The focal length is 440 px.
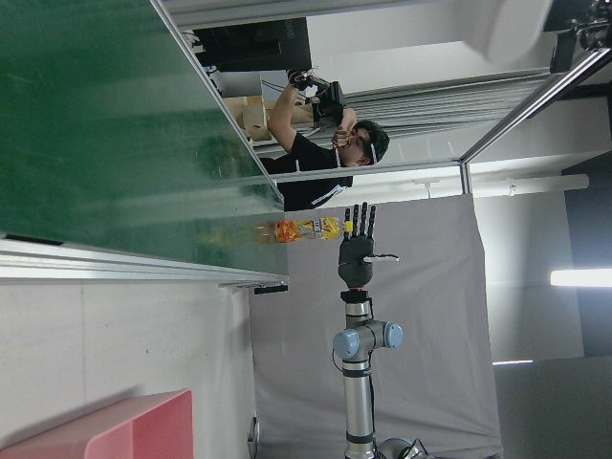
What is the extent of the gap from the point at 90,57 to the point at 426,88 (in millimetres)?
2722

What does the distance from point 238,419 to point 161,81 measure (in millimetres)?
1278

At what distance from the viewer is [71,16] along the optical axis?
282 mm

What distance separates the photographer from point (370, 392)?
49.42 inches

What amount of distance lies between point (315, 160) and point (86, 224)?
174.8 centimetres

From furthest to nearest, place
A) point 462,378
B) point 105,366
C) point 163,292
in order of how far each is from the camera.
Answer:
1. point 462,378
2. point 163,292
3. point 105,366

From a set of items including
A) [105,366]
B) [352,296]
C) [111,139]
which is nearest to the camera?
[111,139]

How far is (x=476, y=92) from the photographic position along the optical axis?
107.54 inches

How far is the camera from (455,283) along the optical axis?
173.2cm

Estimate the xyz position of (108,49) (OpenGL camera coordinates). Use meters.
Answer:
(-0.149, 0.135, -0.330)

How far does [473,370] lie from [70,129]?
173.7 centimetres

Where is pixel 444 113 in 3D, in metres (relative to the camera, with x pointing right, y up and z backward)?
(0.910, 0.773, -2.945)

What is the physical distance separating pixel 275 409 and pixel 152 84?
5.143 feet

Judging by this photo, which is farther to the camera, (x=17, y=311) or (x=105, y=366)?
(x=105, y=366)

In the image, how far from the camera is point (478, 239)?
5.723 feet

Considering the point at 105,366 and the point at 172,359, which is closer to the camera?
the point at 105,366

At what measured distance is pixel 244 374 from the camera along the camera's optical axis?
1593mm

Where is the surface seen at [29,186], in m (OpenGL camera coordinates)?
(-0.145, 0.022, -0.229)

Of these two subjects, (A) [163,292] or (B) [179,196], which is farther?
(A) [163,292]

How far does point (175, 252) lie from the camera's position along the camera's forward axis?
0.444 meters

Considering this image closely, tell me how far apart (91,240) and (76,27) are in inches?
5.49

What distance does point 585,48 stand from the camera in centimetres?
81.3

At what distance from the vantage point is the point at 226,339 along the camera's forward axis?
1384mm
